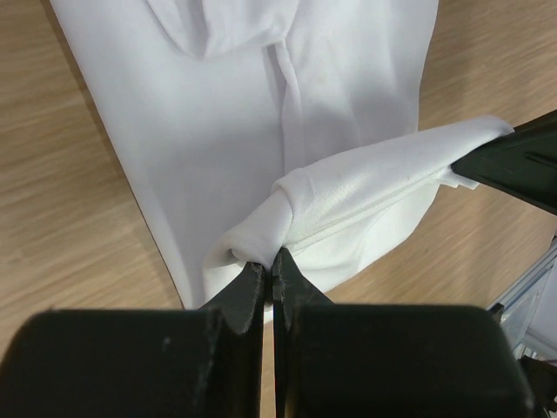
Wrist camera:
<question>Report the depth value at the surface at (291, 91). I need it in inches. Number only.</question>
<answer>7.3</answer>
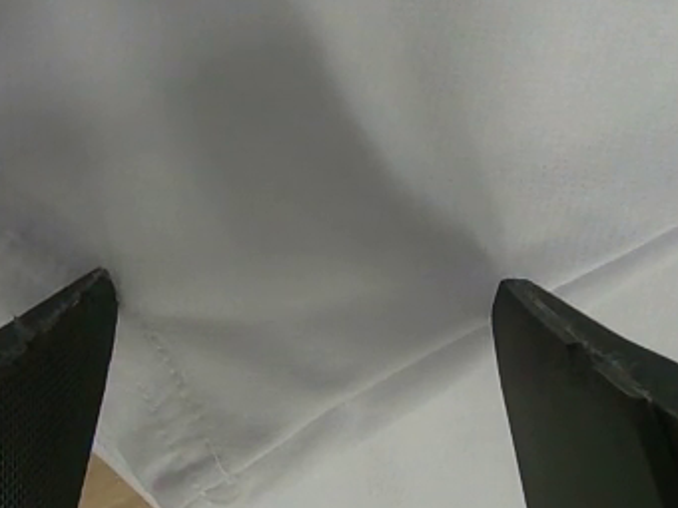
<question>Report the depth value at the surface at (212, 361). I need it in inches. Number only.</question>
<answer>6.5</answer>
